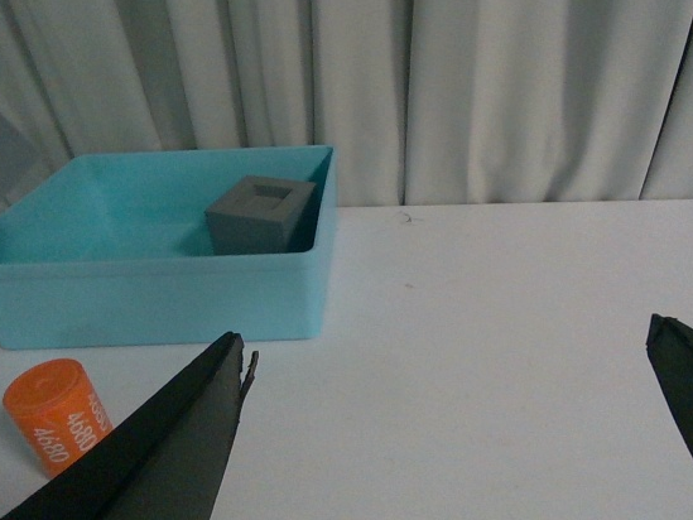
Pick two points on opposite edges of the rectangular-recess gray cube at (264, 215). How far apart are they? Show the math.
Real span ≈ 9.7 cm
Edge pixels: (206, 215), (301, 215)
Span in the image = 301 − 206 = 95 px
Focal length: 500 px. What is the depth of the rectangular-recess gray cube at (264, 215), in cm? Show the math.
Distance = focal length × real span / span in the image = 500 × 9.7 / 95 = 51.1 cm
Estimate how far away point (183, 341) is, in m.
0.468
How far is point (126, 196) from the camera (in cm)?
64.2
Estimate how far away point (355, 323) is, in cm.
49.7
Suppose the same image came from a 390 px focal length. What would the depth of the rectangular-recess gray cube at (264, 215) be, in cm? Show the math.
Distance = focal length × real span / span in the image = 390 × 9.7 / 95 = 39.8 cm
